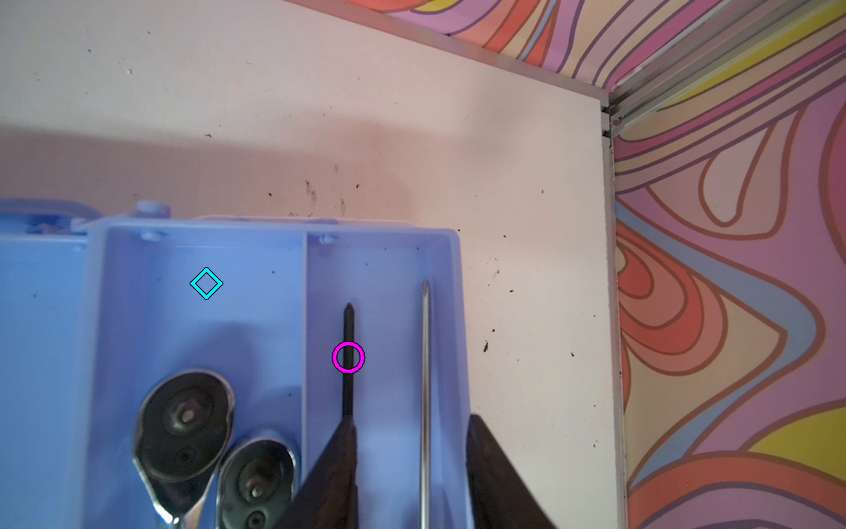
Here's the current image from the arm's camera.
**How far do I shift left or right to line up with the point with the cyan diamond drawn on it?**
left: 7.5 cm

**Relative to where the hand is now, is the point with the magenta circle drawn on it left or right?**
left

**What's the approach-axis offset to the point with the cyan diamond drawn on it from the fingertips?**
3.8 cm

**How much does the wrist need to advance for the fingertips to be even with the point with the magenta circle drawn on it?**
3.3 cm

